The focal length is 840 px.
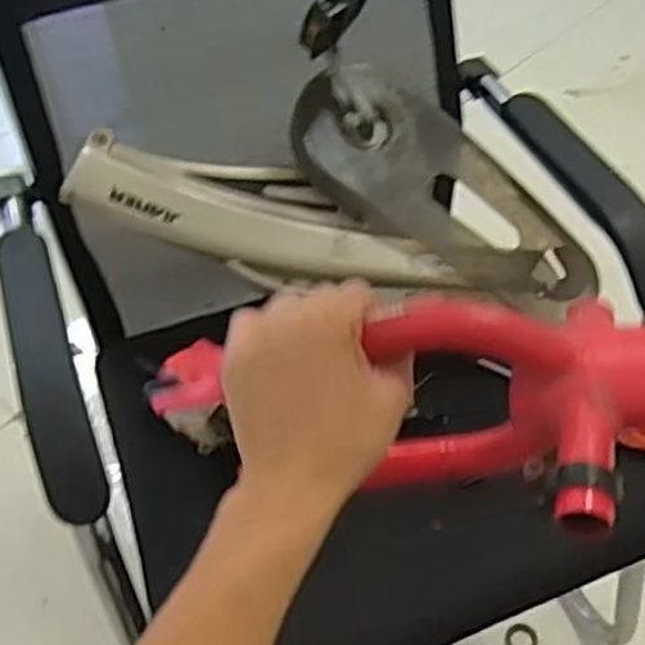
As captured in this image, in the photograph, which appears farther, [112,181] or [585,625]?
[585,625]

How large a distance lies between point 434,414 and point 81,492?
33.5cm

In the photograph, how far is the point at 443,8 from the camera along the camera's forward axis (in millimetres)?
867

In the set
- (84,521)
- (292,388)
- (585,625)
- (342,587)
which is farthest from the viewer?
(585,625)

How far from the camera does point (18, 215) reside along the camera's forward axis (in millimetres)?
799

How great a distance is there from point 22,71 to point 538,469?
60.8 centimetres

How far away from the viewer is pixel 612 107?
2.113 m

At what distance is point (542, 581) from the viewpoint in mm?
751

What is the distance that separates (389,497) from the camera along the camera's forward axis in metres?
0.705

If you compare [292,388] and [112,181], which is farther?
[112,181]

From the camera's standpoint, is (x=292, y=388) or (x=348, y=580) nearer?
(x=292, y=388)

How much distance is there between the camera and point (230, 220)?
795 mm

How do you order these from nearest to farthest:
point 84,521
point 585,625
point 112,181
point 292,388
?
point 292,388 → point 84,521 → point 112,181 → point 585,625

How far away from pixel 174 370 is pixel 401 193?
39.0 cm

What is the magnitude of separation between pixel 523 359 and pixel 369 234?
41.2 cm

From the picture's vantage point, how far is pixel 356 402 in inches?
15.62

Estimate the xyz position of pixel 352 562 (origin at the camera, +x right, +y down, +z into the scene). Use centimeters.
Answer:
(2.5, 19.7, 68.5)

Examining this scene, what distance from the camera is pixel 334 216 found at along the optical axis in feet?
2.661

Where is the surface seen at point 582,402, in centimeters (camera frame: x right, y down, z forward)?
(12.3, 3.8, 39.4)

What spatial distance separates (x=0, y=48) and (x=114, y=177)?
5.65 inches

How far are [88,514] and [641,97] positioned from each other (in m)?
1.974

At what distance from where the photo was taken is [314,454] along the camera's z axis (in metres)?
0.387

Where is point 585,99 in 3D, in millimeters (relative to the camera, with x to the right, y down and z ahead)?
(650, -551, 2074)
